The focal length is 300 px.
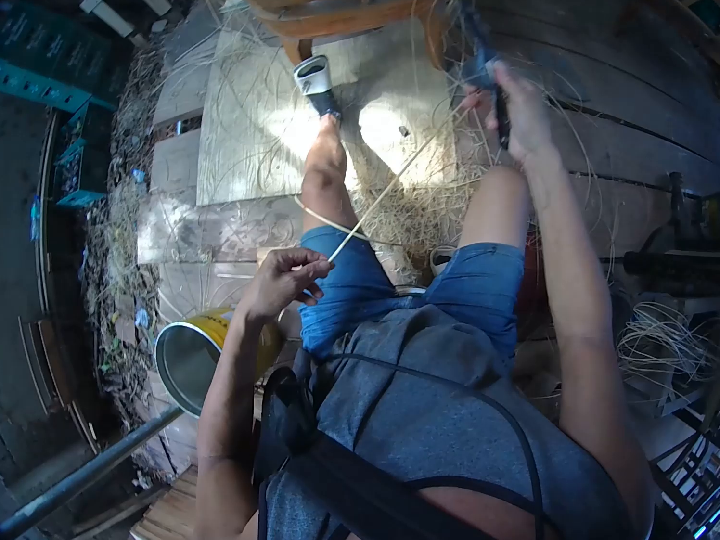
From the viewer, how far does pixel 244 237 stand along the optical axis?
970mm

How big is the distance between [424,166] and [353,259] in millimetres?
488

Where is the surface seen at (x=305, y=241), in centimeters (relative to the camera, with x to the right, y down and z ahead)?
(-10.2, -5.3, 54.2)

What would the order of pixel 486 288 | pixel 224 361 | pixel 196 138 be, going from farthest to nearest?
pixel 196 138 → pixel 486 288 → pixel 224 361

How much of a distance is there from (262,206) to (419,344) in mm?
778

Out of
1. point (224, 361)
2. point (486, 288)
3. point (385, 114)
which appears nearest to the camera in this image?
point (224, 361)

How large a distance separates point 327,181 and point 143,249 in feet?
3.366

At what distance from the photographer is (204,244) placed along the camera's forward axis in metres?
1.000

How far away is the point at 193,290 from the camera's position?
1015 millimetres

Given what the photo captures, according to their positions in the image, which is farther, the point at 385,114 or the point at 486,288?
the point at 385,114

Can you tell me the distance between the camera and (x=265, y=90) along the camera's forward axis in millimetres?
909

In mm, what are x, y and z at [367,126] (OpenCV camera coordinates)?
(21, -462, 877)

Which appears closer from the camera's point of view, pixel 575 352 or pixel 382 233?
pixel 575 352

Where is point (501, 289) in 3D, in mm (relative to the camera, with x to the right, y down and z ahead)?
(239, 34, 461)

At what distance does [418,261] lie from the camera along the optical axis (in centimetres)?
89.0

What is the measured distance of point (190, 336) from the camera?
0.793 meters

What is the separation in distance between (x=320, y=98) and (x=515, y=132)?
680 millimetres

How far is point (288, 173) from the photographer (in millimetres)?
929

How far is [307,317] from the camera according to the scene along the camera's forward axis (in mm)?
548

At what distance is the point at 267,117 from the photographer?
3.001 feet

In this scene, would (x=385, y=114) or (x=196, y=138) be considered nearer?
(x=385, y=114)

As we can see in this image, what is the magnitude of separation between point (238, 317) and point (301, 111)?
0.824 m

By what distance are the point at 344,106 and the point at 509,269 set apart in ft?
2.441
